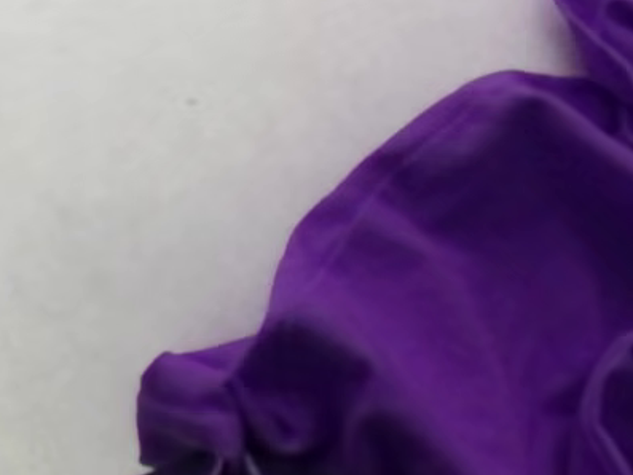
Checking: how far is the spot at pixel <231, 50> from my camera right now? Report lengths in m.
0.151 metres
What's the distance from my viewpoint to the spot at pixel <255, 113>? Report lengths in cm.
14.5 centimetres
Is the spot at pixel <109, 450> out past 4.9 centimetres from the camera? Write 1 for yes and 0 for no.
1
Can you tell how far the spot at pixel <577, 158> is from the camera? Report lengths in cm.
13.4 centimetres
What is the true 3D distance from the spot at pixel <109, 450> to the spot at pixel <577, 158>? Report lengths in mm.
141 millimetres
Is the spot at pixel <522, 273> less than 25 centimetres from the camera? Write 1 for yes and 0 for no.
1
